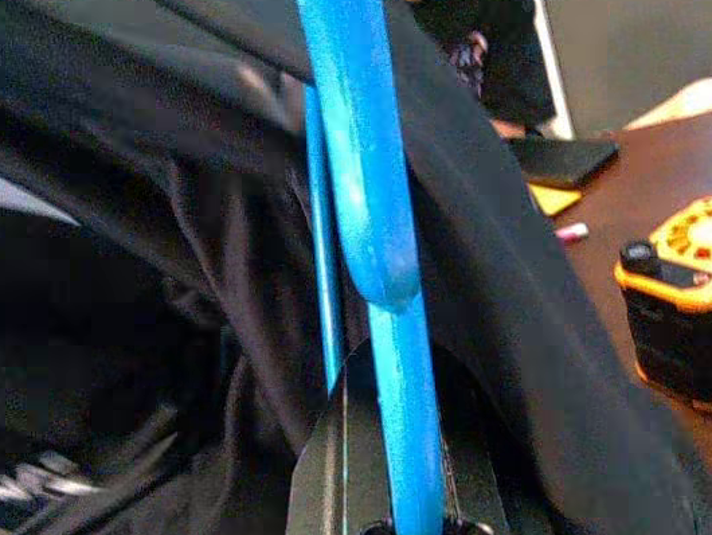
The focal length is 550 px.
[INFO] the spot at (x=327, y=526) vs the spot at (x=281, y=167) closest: spot at (x=327, y=526)
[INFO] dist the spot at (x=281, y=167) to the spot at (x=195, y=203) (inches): 1.1
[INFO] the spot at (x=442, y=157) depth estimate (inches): 2.8
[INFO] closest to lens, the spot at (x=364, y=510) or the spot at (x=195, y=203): spot at (x=364, y=510)
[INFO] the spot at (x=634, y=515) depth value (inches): 2.8
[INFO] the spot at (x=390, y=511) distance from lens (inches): 2.5
